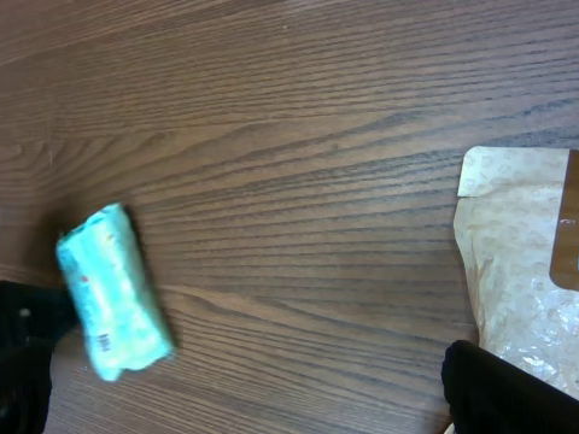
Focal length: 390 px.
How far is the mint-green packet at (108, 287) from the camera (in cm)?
30.8
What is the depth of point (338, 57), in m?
0.247
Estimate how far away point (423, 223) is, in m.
0.223
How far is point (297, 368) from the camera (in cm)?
25.8
